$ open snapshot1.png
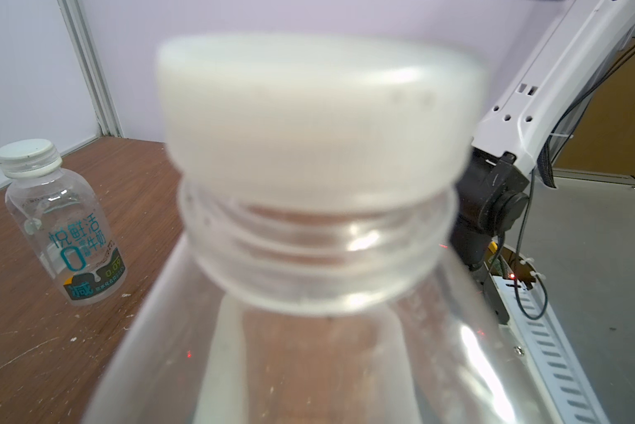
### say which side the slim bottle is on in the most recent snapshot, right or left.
left

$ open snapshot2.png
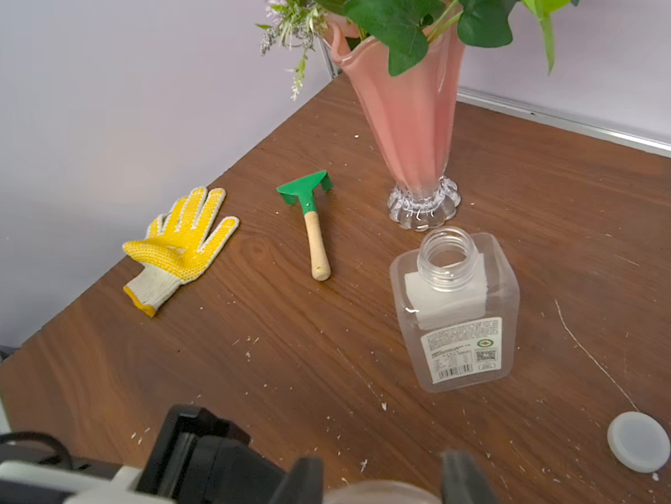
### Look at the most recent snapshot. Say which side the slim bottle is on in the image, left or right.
right

